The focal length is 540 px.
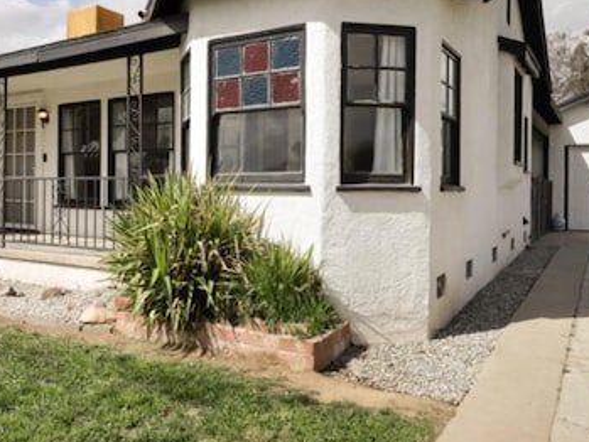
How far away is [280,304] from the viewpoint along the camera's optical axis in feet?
16.1

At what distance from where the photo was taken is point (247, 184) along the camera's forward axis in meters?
5.58

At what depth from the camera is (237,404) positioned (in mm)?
3754

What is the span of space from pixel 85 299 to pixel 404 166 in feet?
13.3

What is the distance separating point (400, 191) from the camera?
5.41 m

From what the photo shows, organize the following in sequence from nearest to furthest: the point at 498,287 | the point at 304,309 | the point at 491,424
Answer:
the point at 491,424
the point at 304,309
the point at 498,287

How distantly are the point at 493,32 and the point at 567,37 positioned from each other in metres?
27.2

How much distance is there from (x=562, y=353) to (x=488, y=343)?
0.59 metres

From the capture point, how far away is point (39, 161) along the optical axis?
986 cm

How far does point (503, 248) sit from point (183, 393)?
727cm

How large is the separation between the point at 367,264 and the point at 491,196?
381 centimetres

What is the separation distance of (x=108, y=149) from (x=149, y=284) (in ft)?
15.8

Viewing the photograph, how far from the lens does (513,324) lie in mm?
6228

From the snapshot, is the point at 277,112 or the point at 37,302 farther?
the point at 37,302

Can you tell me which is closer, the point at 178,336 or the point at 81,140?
the point at 178,336

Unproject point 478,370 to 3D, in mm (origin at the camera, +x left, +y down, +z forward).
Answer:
(-1455, 1202, 4793)

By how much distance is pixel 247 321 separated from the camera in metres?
4.93

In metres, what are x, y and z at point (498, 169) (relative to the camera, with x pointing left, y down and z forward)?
(-3.01, -0.80, 8.76)

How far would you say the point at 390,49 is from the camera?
543 centimetres

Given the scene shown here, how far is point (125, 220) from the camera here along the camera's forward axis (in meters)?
5.40

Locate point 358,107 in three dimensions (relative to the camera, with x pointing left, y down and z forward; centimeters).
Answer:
(-59, -110, 535)

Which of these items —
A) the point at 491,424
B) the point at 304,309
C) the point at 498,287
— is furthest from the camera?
the point at 498,287

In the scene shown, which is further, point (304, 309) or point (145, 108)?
point (145, 108)
